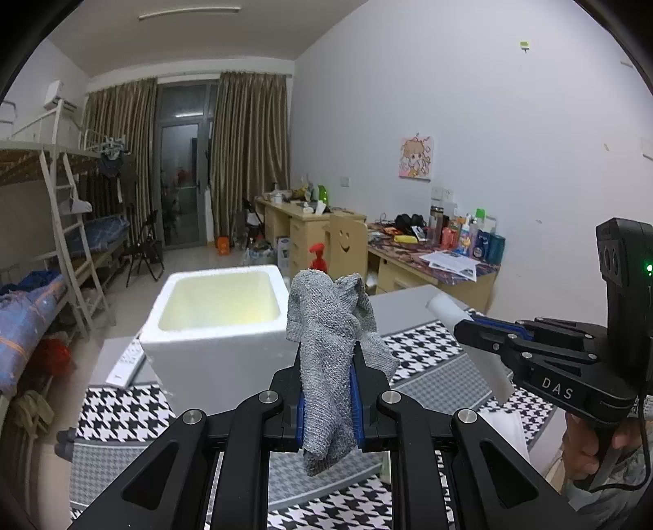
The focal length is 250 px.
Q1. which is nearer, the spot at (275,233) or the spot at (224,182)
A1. spot at (275,233)

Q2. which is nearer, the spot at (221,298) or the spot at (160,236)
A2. spot at (221,298)

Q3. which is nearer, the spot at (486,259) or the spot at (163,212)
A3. spot at (486,259)

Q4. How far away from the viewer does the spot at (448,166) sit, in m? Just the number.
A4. 1.27

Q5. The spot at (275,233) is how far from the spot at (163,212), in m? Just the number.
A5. 2.02

